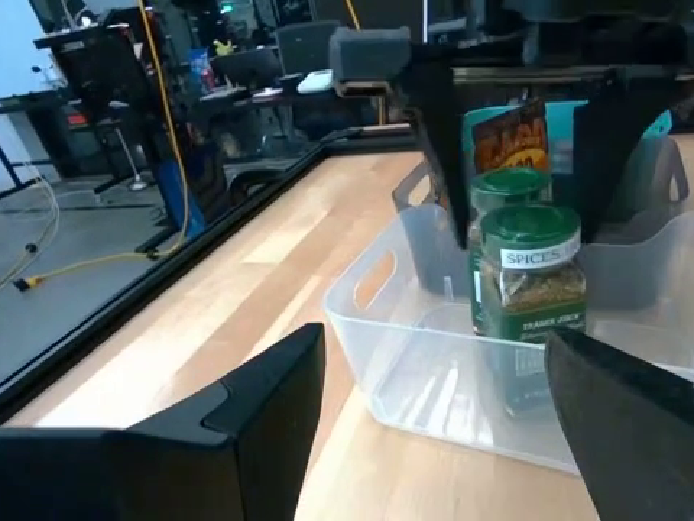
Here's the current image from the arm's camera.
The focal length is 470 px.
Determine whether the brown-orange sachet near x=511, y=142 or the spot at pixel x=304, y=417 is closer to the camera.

spot at pixel x=304, y=417

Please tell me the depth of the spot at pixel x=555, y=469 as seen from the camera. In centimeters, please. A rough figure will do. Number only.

22

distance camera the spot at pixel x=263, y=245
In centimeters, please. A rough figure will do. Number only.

53

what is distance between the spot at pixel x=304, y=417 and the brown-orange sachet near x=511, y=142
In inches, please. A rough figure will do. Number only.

12

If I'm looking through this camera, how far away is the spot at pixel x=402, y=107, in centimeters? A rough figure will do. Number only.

20

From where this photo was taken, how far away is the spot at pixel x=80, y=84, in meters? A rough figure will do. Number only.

2.37

